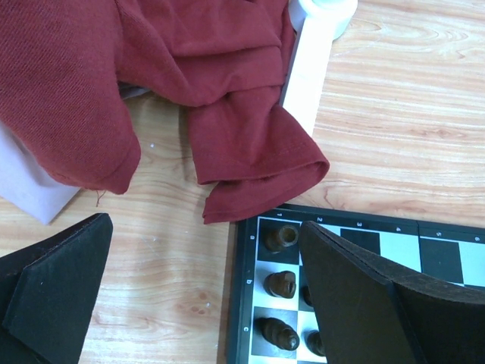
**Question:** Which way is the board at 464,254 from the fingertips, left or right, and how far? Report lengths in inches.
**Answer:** Right 8 inches.

